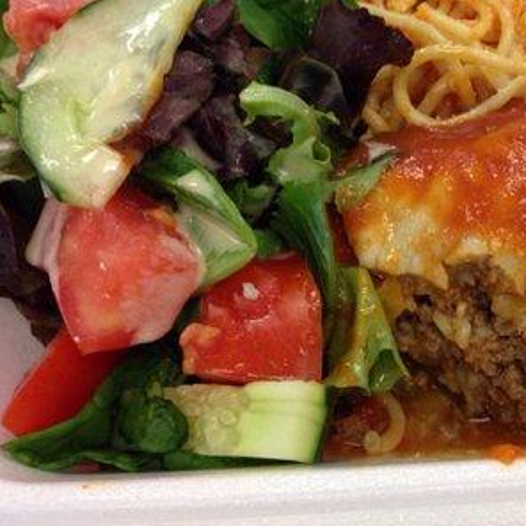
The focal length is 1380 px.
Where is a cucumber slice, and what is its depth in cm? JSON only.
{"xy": [103, 82], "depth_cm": 27.2}
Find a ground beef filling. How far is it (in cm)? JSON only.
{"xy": [484, 354], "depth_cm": 28.1}
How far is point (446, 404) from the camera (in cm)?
29.8
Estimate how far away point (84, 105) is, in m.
0.27
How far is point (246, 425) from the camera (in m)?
0.26
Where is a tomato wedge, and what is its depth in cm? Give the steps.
Location: (116, 269)
Edges: (43, 212), (176, 315)
Size in pixels = √((176 − 43)² + (315 − 212)²) = 168 px
Physical size ≈ 3.2 cm
Depth = focal length × physical size ÷ size in pixels = 1380 × 3.2 ÷ 168 = 26.3 cm
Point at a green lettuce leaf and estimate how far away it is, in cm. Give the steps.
Location: (114, 420)
Edges: (29, 466), (182, 379)
Size in pixels = √((182 − 29)² + (466 − 379)²) = 176 px
Physical size ≈ 3.4 cm
Depth = focal length × physical size ÷ size in pixels = 1380 × 3.4 ÷ 176 = 26.7 cm
